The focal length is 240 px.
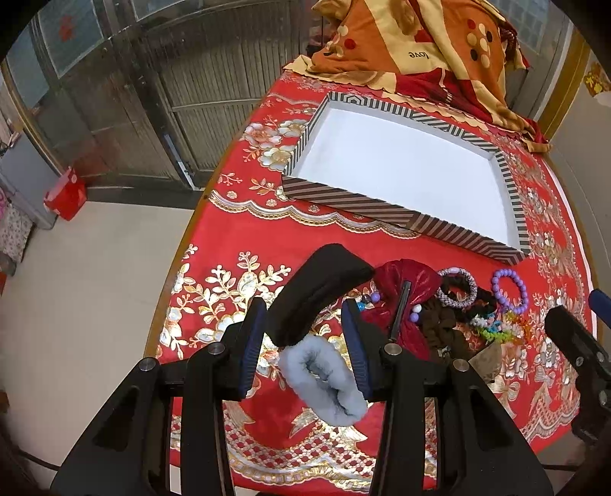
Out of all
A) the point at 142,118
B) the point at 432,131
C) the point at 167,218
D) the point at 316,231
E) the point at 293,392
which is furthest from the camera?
the point at 167,218

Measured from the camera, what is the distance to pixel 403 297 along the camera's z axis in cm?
18.7

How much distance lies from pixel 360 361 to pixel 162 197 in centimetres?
161.7

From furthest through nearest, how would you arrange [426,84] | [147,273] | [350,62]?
[147,273] > [350,62] > [426,84]

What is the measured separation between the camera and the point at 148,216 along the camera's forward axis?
1.280m

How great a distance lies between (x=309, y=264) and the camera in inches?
8.09

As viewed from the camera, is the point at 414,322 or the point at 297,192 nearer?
the point at 414,322

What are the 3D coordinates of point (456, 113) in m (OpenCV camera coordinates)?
(0.355, -0.313, 0.387)

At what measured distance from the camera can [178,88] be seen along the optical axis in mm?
737

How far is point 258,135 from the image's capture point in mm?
321

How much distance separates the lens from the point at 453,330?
187 millimetres

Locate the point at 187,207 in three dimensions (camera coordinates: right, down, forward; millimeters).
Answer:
(-696, -254, 1293)

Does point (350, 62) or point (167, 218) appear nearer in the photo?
point (350, 62)

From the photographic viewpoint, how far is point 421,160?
30.3 cm

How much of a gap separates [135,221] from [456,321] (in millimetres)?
1681

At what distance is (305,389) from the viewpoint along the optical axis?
147mm

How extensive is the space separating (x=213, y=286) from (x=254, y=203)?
0.357 ft

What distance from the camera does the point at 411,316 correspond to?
193mm

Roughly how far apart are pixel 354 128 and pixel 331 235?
0.205 meters

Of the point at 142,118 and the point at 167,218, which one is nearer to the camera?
the point at 142,118

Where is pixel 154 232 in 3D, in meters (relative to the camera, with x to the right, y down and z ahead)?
(-0.894, -0.101, 1.225)

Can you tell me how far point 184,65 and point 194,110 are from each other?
23.9cm

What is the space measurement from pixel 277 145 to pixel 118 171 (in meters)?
1.620
